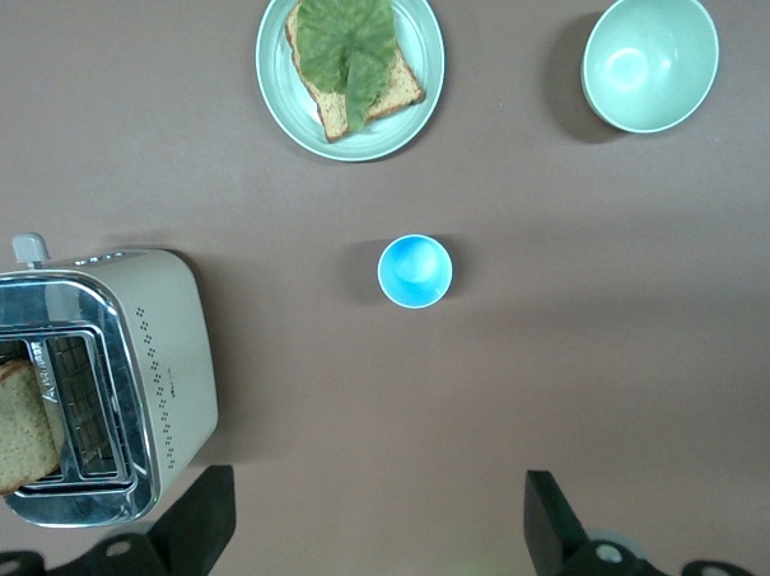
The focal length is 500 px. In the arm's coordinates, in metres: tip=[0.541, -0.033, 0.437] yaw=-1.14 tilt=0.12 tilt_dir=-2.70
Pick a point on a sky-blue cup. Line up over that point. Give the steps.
Sky-blue cup: at (414, 266)
Where the gripper would land: (401, 294)
Gap right in the image: about 0.015 m
Gap up in the image: about 0.026 m
Image right, in the arm's axes = (cos(yaw), sin(yaw)) = (cos(-1.14), sin(-1.14)) = (0.418, -0.909)
Image up, in the arm's axes = (-sin(yaw), cos(yaw)) = (0.909, 0.418)
Move = gap right * image right + gap up * image up = 0.015 * (0.418, -0.909) + 0.026 * (0.909, 0.418) = (0.030, -0.003) m
Target = tip + move = (0.541, -0.033) + (0.030, -0.003) = (0.571, -0.036) m
Length of the move = sqrt(0.030^2 + (-0.003)^2) = 0.030 m
Lined up to begin with (within 0.02 m)? 0.030 >= 0.02, so no
